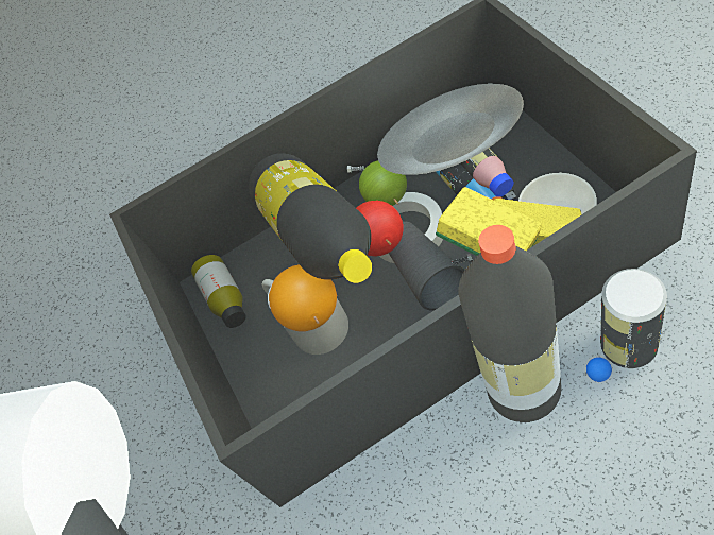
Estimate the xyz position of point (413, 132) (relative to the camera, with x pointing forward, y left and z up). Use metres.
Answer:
(0.998, -0.080, 0.190)

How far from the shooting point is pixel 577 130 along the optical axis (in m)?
0.96

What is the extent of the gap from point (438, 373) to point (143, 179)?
2.197 ft

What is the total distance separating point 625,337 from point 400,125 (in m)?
0.44

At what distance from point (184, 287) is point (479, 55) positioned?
558 millimetres

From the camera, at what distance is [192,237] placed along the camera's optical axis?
103.1 centimetres

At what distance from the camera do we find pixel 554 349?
0.72 m

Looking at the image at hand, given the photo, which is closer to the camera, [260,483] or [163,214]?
[260,483]

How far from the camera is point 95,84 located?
1419 millimetres

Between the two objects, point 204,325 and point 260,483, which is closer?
point 260,483

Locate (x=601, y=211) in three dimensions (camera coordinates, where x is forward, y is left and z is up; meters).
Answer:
(0.752, -0.262, 0.060)

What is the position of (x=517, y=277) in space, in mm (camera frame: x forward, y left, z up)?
(616, -140, -9)

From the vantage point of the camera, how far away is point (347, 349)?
938 millimetres

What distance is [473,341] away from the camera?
28.06 inches

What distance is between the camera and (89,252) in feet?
3.83

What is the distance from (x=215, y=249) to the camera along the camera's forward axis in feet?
3.51

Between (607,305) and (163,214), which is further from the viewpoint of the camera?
(163,214)

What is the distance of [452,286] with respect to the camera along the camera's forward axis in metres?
0.91

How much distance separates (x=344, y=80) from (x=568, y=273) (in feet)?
1.33

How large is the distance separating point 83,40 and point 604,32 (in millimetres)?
1041

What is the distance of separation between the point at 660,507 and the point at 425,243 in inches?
15.78
